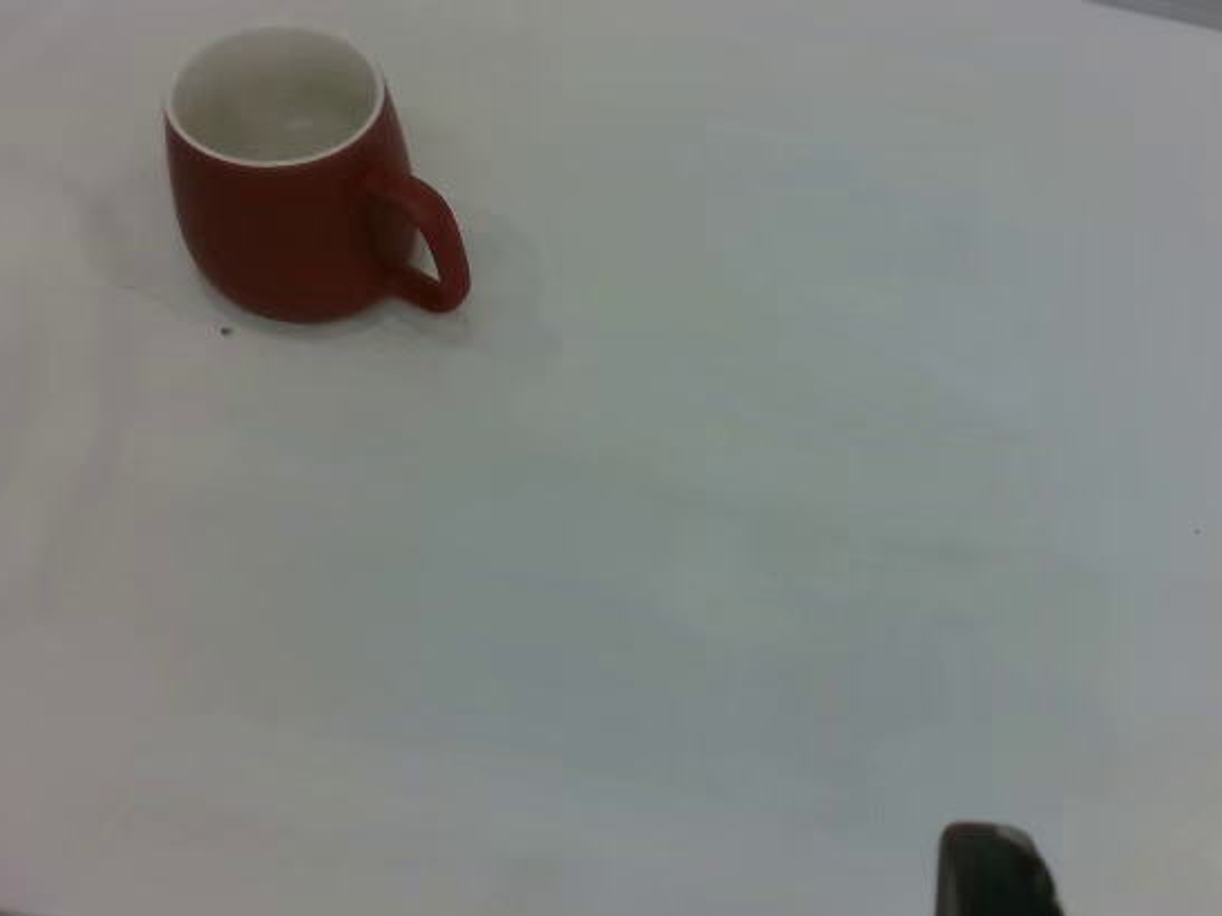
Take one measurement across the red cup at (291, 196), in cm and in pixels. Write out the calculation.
Real size ~ 9.6 cm
Edge pixels: (191, 247), (403, 141)
Size in the image = sqrt((403 - 191)**2 + (247 - 141)**2) = 237 px
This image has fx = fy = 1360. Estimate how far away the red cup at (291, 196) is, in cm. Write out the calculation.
Depth = focal length * real size / size in the image = 1360 * 9.6 / 237 = 55.1 cm
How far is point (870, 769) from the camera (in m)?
0.502
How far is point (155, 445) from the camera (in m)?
0.546
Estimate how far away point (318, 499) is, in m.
0.540
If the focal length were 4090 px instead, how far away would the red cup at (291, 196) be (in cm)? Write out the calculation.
Depth = focal length * real size / size in the image = 4090 * 9.6 / 237 = 165.7 cm
